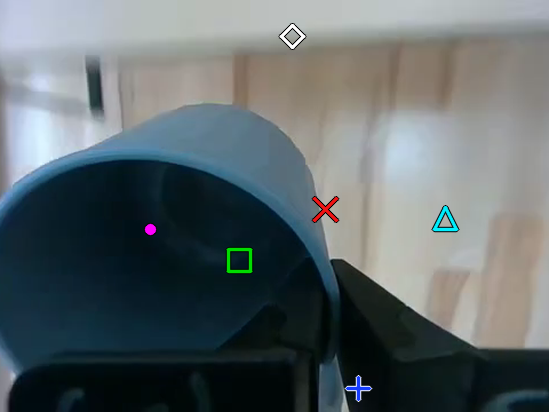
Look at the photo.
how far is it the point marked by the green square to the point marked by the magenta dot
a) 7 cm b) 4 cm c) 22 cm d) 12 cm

b) 4 cm

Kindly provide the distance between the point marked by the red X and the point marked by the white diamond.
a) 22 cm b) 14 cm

b) 14 cm

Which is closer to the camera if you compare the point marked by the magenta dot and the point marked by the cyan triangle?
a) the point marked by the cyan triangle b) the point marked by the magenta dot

b) the point marked by the magenta dot

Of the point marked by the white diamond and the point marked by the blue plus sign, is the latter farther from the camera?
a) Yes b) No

b) No

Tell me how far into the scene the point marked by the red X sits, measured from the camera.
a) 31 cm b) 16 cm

a) 31 cm

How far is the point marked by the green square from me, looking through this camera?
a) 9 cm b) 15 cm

b) 15 cm

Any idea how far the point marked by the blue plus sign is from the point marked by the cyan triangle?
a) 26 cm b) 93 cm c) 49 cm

a) 26 cm

